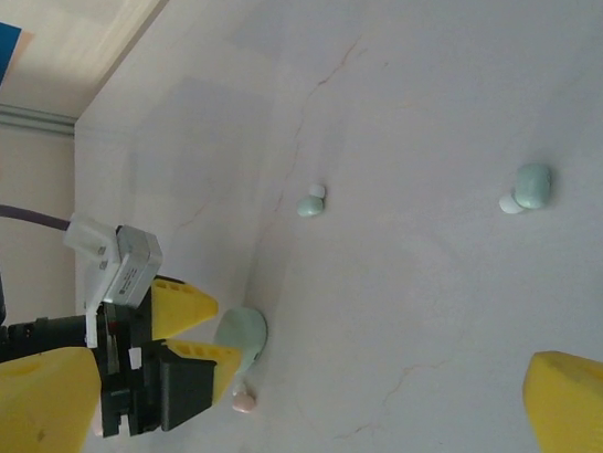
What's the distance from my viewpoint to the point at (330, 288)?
12.2 in.
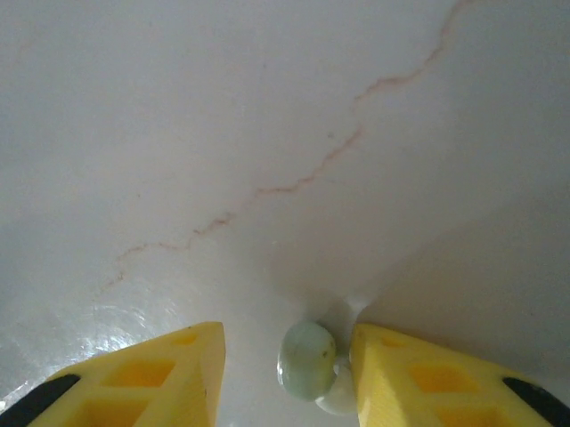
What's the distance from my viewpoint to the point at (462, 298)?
2.9 in.
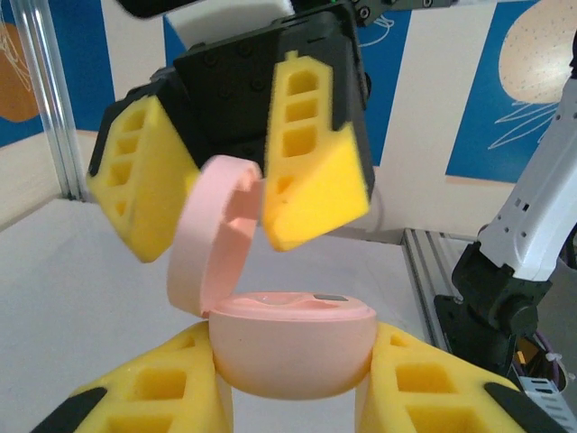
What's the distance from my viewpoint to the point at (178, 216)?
5.6 in.
